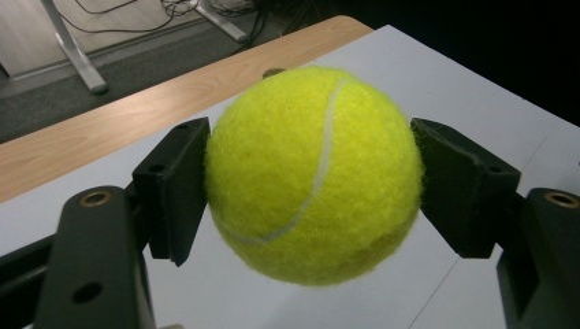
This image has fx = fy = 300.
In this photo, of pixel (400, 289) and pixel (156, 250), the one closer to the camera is pixel (156, 250).
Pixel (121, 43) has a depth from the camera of 154cm.
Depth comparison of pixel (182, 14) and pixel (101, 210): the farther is pixel (182, 14).
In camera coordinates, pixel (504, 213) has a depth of 8cm.
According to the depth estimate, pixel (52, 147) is 32cm from the camera.
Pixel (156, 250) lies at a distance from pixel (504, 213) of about 9cm.
